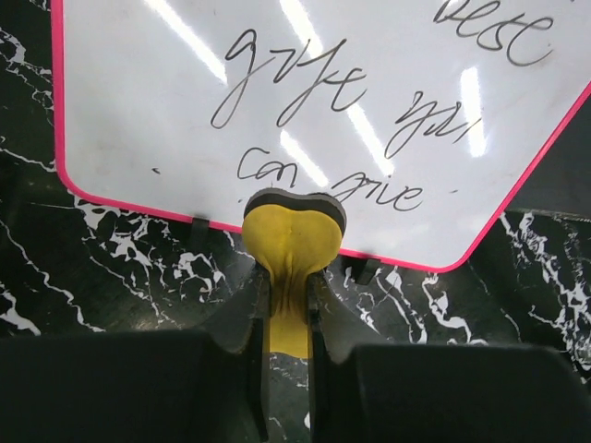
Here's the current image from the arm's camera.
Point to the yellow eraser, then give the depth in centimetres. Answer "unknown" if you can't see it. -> (291,240), 12 centimeters
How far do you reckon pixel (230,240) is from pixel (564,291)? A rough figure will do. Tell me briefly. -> Straight line: 39 centimeters.
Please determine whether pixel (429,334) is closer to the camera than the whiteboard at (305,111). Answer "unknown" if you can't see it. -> No.
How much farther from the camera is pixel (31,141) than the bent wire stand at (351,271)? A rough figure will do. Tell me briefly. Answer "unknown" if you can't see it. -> unknown
